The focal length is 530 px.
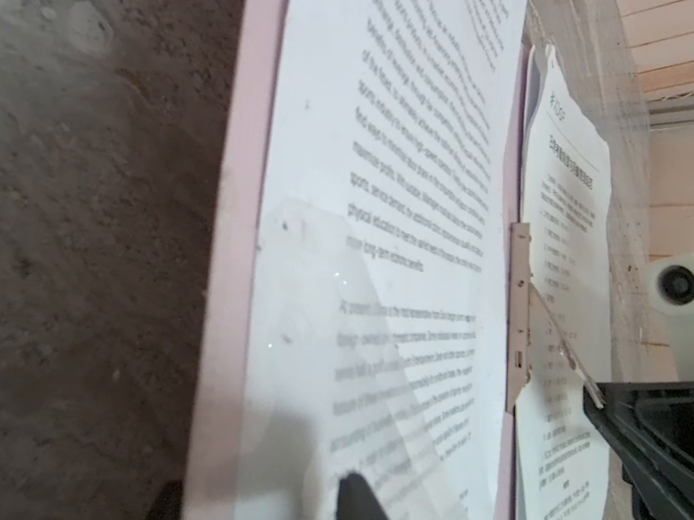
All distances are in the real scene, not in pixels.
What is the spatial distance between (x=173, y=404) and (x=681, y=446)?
283 mm

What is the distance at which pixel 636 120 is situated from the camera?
736mm

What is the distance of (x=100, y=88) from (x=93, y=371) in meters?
0.05

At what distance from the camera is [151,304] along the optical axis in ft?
0.37

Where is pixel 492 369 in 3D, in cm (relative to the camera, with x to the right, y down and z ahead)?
(6.7, 4.7, 27.5)

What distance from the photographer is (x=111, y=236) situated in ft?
0.34

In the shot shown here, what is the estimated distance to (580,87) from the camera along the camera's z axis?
18.50 inches

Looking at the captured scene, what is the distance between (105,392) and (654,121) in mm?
953

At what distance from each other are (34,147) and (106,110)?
1.7 cm

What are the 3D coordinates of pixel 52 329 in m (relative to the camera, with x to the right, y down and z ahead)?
(-0.056, 0.012, 0.094)

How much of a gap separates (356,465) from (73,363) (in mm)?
83

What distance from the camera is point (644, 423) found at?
28.1cm

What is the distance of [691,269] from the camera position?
0.33m

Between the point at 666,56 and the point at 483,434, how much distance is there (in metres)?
0.71

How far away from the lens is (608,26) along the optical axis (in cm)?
57.5

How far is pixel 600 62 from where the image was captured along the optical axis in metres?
0.54

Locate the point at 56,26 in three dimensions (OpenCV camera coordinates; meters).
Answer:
(-0.057, -0.042, 0.091)

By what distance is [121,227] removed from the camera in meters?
0.11
